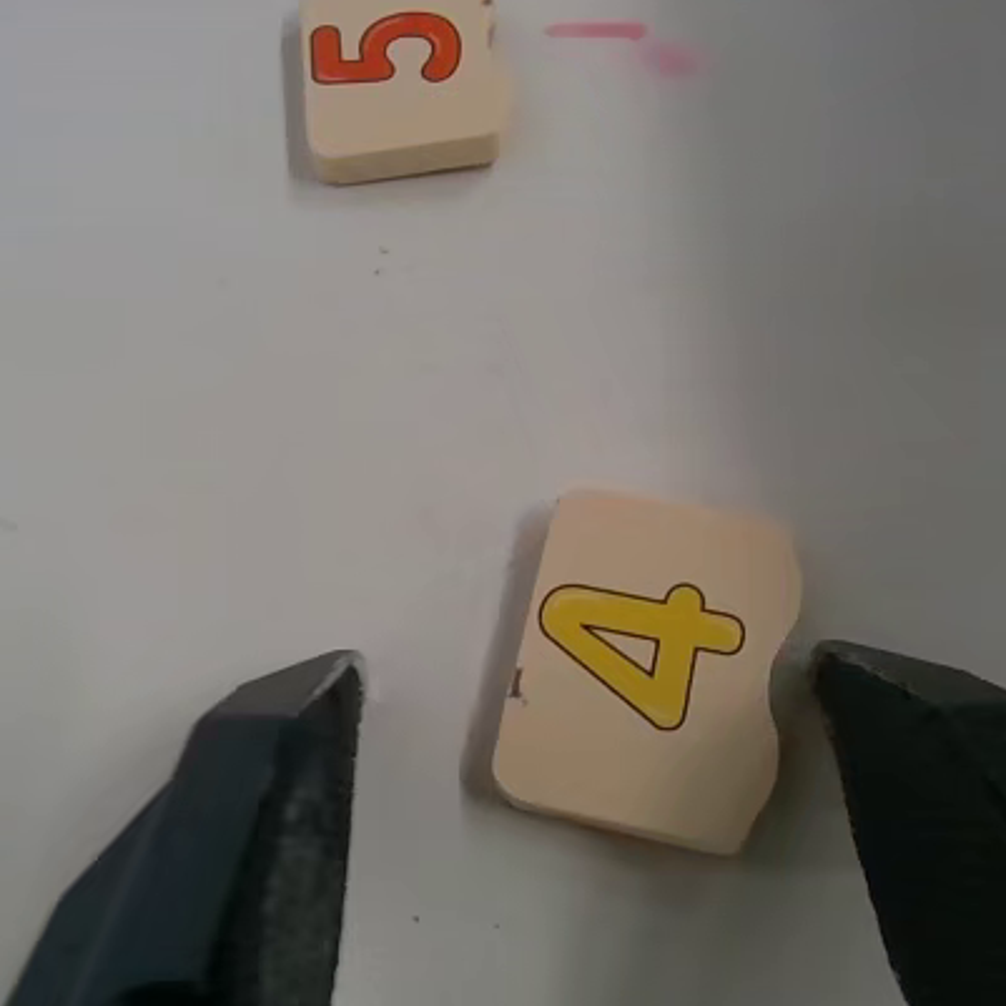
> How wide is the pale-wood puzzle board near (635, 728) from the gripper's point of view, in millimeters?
25 millimeters
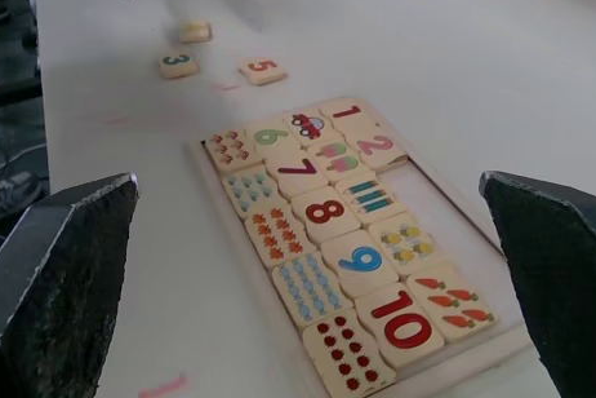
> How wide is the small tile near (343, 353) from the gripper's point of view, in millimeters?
28 millimeters
